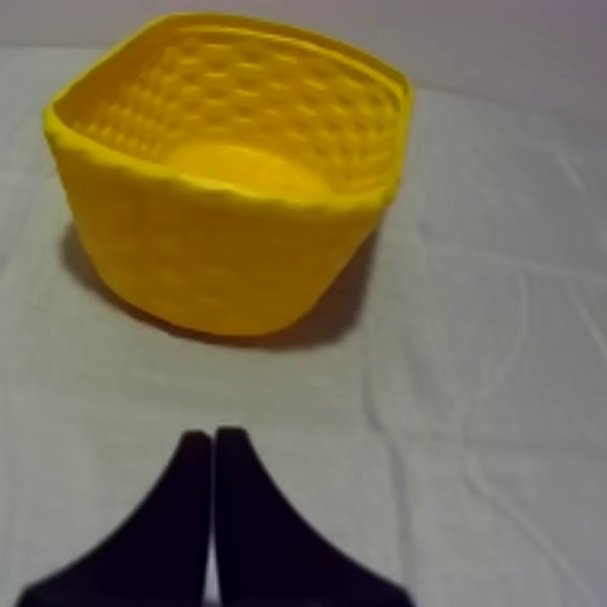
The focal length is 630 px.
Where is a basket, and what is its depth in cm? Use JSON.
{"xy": [228, 126], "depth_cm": 46.0}
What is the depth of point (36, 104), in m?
0.500
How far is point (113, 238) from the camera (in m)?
0.303
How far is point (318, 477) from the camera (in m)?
0.289
